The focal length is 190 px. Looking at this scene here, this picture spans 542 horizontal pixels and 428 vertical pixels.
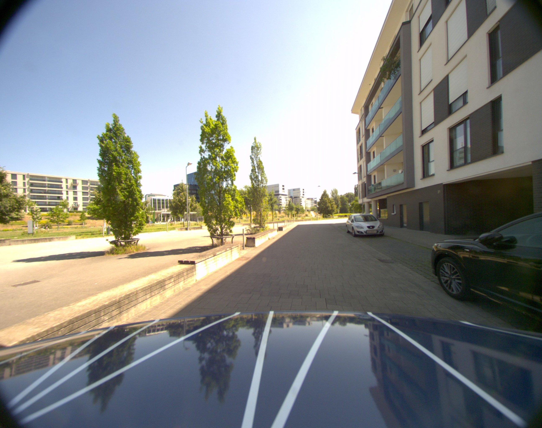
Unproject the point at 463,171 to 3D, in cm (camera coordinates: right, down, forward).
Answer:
(937, -216, 931)

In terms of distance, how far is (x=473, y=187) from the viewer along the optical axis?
10.4 meters

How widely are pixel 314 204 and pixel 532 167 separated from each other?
3353 centimetres

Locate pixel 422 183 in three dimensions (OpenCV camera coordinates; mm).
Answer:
(10170, -2198, 12853)

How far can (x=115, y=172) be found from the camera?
29.6ft

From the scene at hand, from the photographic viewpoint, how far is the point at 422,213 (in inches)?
523

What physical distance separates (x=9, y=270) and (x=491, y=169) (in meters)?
19.6

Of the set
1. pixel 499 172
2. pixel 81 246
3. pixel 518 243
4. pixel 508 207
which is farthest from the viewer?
pixel 81 246

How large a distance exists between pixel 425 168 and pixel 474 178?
14.2 ft

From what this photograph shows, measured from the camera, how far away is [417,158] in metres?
13.3

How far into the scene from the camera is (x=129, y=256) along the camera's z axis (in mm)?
9098

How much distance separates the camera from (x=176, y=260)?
7.71 meters

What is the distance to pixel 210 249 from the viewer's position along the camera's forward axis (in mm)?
9840

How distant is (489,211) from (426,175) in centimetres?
377

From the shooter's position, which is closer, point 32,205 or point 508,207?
point 508,207

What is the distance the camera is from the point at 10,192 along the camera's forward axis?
14.8m

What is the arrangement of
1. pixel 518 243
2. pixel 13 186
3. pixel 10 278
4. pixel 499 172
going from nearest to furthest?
pixel 518 243, pixel 10 278, pixel 499 172, pixel 13 186

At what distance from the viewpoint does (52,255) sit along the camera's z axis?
32.6 feet

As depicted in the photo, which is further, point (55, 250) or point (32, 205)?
point (32, 205)

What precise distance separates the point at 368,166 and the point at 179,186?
28247 millimetres

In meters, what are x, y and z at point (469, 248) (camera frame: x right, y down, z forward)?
(3.36, 0.55, 3.23)

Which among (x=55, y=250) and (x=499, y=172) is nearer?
(x=499, y=172)

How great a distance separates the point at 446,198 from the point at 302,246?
8723 mm
